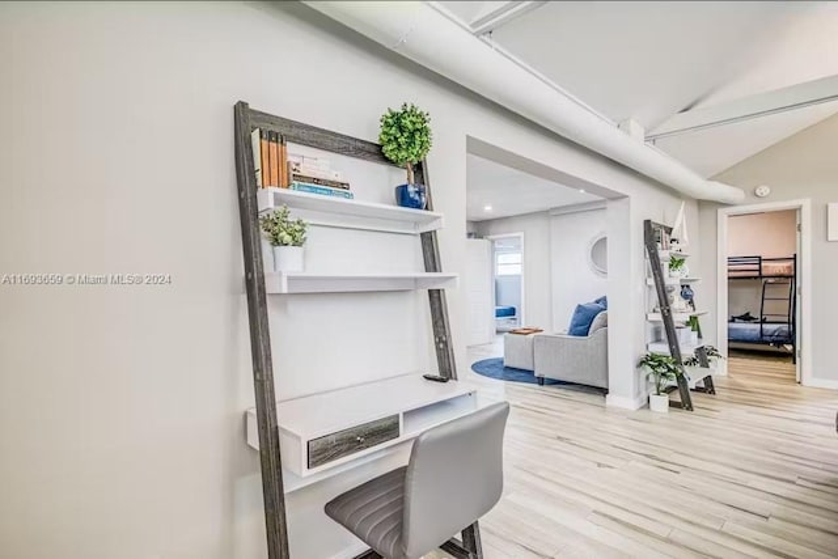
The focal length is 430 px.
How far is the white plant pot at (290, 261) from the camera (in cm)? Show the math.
Opposite edges: (273, 259), (304, 259)
Actual size: about 10.7 cm
Size in pixels = 304 - 273 = 31 px
Distance = focal length * actual size / size in pixels = 430 * 10.7 / 31 = 148.4 cm
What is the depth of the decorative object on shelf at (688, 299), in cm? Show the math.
Opposite edges: (689, 284), (691, 310)
Actual size: about 29.6 cm
Size in pixels = sqrt((691 - 689)^2 + (310 - 284)^2) = 26 px
Distance = focal length * actual size / size in pixels = 430 * 29.6 / 26 = 489.5 cm
